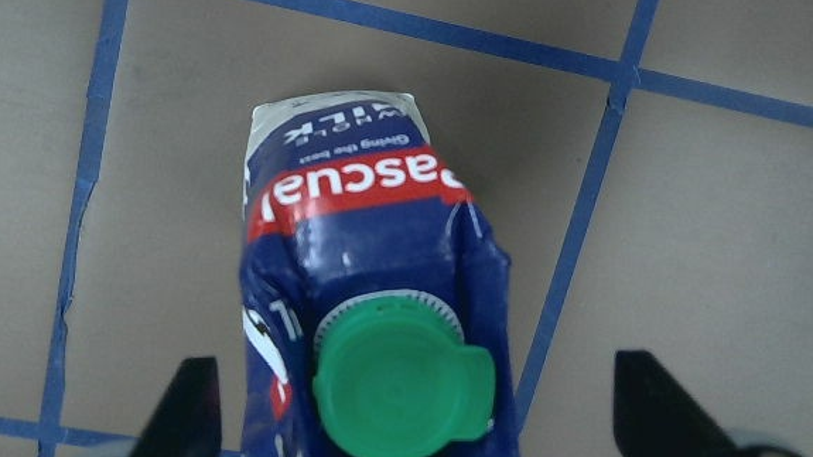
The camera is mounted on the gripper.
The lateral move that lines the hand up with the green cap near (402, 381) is 0.4 centimeters to the left.
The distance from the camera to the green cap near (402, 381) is 12.6 centimeters.
